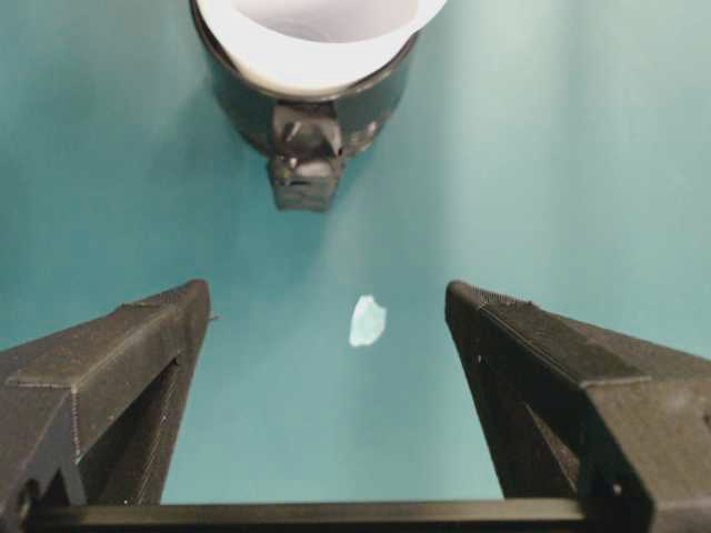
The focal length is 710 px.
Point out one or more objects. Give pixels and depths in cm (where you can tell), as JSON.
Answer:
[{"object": "scrap", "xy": [367, 320], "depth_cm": 25.9}, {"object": "holder", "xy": [306, 111], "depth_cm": 20.9}, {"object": "cup", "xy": [317, 38]}]

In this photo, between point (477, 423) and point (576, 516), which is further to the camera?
point (477, 423)

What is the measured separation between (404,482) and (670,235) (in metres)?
0.138

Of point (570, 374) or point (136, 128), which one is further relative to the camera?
point (136, 128)

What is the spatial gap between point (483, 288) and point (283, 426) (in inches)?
3.50

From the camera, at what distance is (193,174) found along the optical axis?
267 mm

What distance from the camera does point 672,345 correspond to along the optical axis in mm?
262

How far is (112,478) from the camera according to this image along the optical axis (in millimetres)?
125

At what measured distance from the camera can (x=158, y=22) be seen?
0.279 meters

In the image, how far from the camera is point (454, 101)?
0.278 m

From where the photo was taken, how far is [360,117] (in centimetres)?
23.4

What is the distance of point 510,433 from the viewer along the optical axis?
0.133 m

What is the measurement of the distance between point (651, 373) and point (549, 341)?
19mm

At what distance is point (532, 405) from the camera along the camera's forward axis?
11.7 cm

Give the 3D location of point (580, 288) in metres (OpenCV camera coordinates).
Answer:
(0.089, 0.010, 0.265)

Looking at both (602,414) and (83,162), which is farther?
(83,162)

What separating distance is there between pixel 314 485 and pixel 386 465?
26 millimetres

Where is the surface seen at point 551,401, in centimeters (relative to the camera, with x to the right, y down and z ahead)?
(3.2, 2.1, 10.8)
